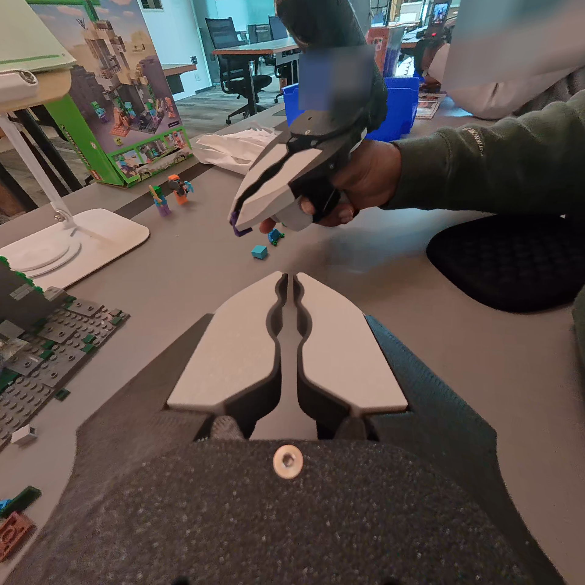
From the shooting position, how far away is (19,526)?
14.3 centimetres

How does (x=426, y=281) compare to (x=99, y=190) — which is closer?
(x=426, y=281)

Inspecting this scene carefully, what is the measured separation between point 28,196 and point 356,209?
2018 millimetres

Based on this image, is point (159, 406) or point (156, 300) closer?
point (159, 406)

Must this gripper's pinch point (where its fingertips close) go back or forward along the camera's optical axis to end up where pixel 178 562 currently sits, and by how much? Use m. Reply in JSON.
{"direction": "back", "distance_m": 0.106}

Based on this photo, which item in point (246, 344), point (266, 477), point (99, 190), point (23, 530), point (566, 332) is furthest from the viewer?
point (99, 190)

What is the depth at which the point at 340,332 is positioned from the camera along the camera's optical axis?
0.087 m

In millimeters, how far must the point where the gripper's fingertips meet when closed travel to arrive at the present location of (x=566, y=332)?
252

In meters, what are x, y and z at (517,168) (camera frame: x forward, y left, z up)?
(0.248, -0.227, 0.126)

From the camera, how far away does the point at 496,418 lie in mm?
171

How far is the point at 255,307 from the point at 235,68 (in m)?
3.878

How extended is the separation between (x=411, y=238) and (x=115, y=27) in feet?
1.865

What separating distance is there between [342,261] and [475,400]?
0.177 m

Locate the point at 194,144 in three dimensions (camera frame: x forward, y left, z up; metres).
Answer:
(0.631, 0.253, 0.380)

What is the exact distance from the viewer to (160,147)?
0.501 metres

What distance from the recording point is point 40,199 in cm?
200.6

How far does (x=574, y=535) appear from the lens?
0.131 meters

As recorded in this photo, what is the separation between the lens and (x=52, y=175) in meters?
1.469

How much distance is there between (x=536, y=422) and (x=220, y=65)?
13.173ft

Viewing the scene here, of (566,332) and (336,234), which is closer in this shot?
(566,332)

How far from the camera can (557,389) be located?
18.2 centimetres

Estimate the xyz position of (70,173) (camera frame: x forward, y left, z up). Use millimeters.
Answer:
(1206, 1093, 585)

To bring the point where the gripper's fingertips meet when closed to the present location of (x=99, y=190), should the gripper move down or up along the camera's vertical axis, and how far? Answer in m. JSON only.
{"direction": "up", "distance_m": 0.186}

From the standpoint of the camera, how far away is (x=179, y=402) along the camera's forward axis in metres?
0.063

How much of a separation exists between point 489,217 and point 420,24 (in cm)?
515.1

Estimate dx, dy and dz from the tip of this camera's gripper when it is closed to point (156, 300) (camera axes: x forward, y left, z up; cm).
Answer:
(12.1, 14.6, -1.8)

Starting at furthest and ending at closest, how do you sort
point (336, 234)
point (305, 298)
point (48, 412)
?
point (336, 234) → point (48, 412) → point (305, 298)
